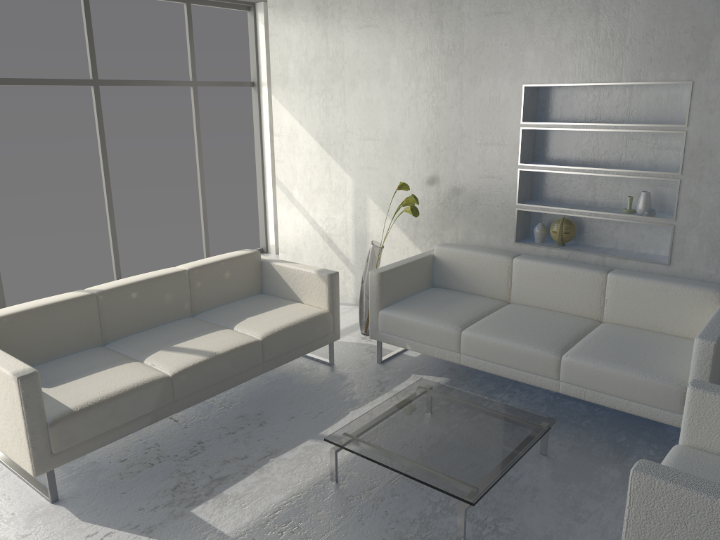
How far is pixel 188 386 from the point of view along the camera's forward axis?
3.00 metres

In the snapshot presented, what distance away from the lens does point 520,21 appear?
3706 millimetres

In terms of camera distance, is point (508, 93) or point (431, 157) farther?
point (431, 157)

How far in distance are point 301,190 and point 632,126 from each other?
2620 millimetres

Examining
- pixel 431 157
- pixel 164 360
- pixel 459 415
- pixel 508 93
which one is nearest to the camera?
pixel 459 415

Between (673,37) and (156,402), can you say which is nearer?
(156,402)

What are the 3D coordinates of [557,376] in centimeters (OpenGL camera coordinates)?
(99, -53, -313)

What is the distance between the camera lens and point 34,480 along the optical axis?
2.71 meters

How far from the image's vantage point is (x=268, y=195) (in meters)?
6.52

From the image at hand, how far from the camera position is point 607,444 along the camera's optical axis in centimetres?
298

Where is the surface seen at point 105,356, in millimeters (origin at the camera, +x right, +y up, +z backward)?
(-1270, -429, -3108)

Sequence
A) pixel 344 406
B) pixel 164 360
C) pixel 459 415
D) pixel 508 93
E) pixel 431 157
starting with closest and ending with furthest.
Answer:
pixel 459 415 < pixel 164 360 < pixel 344 406 < pixel 508 93 < pixel 431 157

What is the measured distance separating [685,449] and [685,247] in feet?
4.99

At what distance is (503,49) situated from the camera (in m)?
3.81

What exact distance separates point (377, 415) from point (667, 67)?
2351mm

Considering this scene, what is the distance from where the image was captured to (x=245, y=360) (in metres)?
3.27

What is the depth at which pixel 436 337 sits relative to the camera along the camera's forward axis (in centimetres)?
355

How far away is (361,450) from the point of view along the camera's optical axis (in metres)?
2.60

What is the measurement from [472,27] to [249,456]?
113 inches

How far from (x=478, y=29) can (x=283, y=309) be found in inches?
83.3

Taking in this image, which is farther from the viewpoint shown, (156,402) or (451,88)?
(451,88)

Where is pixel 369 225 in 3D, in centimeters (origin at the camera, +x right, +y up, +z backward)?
(7, 34, -477)

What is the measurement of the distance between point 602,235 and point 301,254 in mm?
2471
